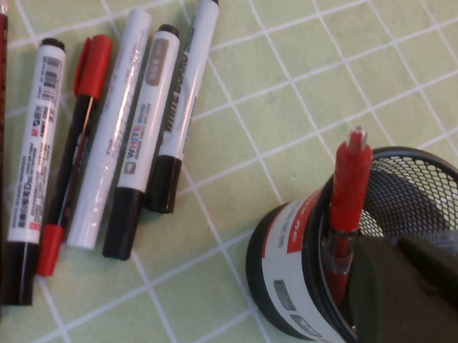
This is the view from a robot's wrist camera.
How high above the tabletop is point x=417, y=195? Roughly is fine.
3 inches
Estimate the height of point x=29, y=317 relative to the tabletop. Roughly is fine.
0 inches
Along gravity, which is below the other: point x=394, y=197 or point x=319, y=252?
Point x=394, y=197
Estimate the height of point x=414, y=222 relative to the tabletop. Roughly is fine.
2 inches
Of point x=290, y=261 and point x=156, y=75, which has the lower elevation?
Point x=156, y=75
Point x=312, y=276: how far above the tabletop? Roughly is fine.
3 inches
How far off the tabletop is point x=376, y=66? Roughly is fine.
0 inches
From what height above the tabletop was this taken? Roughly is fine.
10 inches
